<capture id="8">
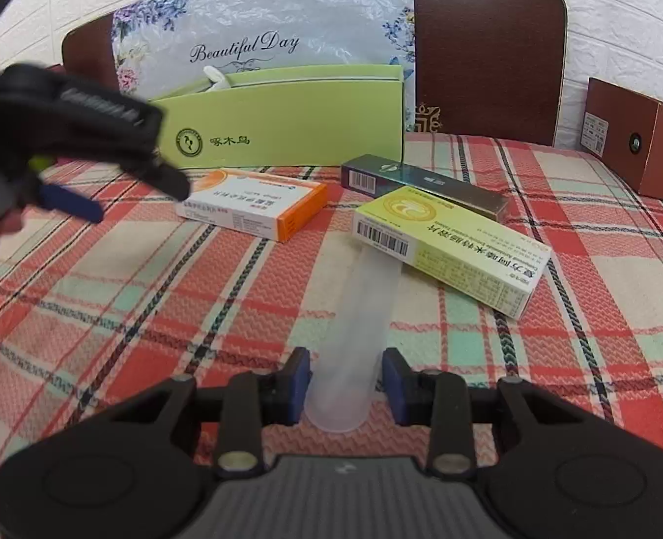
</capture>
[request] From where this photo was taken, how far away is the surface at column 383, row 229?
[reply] 21.9 centimeters
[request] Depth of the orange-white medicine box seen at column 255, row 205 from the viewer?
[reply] 26.2 centimeters
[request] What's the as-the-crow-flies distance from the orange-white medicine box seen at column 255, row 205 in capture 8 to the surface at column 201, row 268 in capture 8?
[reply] 6.2 centimeters
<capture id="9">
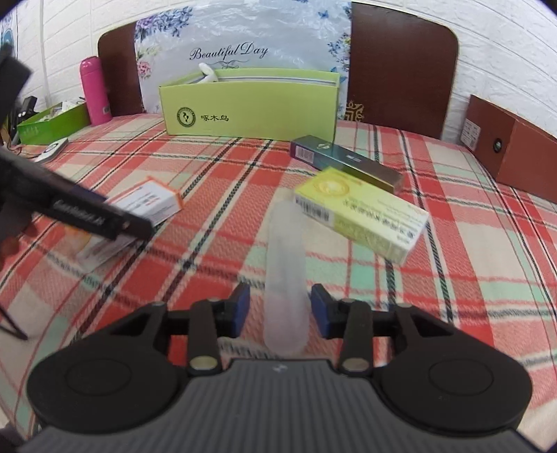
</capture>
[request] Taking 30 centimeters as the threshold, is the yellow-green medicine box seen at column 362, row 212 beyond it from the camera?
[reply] No
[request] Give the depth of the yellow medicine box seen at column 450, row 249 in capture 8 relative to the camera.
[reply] 19.7 centimeters
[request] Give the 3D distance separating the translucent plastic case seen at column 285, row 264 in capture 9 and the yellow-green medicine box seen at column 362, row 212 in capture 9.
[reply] 8.6 centimeters
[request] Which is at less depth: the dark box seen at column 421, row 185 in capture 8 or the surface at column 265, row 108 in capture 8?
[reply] The dark box seen at column 421, row 185 in capture 8
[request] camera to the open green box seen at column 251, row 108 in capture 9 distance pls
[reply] 34.0 centimeters
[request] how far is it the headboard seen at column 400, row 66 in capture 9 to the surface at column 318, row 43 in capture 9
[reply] 15.7 centimeters
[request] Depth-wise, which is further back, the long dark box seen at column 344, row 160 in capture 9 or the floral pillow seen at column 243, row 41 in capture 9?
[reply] The floral pillow
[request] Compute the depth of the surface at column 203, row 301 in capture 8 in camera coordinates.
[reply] 20.9 centimeters
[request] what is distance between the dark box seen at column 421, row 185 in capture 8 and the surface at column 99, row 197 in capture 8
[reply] 35.3 centimeters
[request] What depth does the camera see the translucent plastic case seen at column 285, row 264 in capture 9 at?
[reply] 17.4 centimeters
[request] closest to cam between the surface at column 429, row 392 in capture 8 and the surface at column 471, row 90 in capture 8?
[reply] The surface at column 429, row 392 in capture 8
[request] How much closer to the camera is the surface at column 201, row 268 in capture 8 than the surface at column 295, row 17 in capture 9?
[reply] 12.6 centimeters
